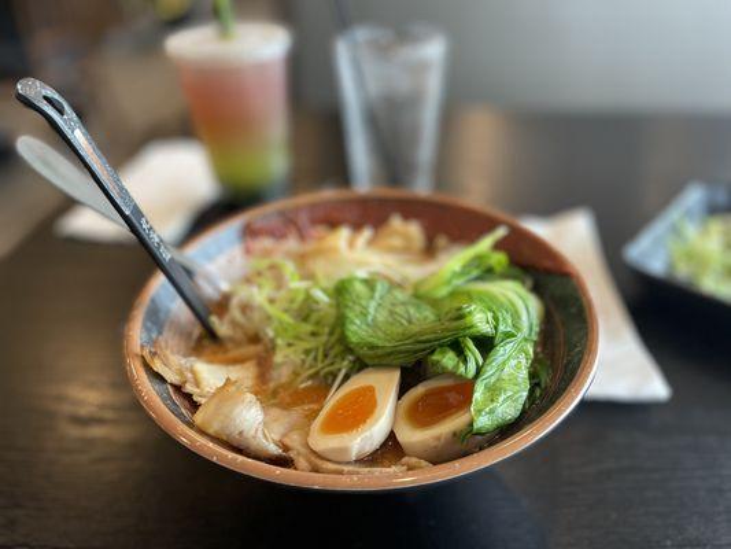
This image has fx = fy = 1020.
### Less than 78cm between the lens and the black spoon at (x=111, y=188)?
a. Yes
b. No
a

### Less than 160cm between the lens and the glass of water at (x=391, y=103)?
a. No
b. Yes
b

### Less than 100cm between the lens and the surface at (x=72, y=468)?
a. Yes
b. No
a

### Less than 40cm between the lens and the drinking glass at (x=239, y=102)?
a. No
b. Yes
a

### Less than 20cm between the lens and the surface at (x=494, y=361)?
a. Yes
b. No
b

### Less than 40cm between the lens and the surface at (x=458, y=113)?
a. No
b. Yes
a

